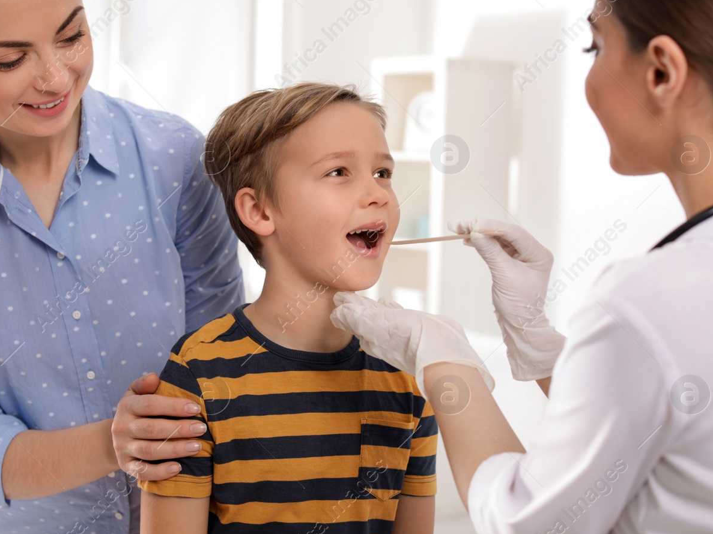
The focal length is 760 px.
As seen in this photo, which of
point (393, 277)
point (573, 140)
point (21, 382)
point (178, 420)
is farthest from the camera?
point (393, 277)

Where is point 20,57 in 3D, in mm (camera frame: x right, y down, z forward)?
(-503, -314, 1124)

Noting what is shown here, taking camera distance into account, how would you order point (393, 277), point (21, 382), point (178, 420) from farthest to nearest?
point (393, 277) > point (21, 382) > point (178, 420)

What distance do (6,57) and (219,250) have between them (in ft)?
1.51

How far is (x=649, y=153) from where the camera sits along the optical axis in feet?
2.76

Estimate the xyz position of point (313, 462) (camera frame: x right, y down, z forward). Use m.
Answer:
(-0.06, 0.28, 1.09)

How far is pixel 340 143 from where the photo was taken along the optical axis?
1.17 meters

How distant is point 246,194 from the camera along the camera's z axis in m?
1.22

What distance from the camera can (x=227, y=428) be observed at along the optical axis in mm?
1065

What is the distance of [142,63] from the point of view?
3.16m

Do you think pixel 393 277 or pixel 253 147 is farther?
pixel 393 277

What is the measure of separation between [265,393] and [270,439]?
0.07 meters

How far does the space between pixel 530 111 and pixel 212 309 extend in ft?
7.38

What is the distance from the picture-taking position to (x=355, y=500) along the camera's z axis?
1.10 m

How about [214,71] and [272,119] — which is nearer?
[272,119]

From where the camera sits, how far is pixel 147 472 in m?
1.05

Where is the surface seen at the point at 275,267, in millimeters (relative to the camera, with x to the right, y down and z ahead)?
(-130, 2, 1217)

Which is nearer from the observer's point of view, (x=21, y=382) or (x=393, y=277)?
(x=21, y=382)

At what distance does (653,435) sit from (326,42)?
3.00m

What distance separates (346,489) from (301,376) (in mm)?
176

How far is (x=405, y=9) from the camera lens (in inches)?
146

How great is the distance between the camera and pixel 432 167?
3.30m

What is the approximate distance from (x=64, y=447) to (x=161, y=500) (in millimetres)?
229
